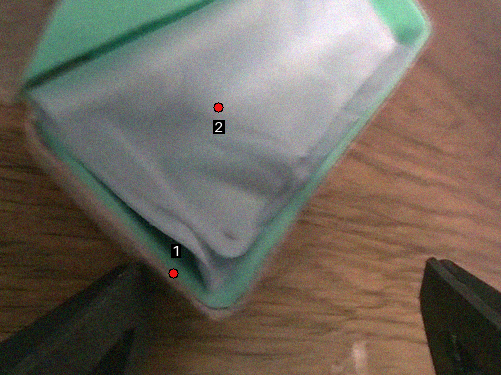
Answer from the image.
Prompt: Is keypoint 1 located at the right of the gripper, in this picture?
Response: no

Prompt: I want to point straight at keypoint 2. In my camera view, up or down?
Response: up

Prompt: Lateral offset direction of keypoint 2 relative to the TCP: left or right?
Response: left

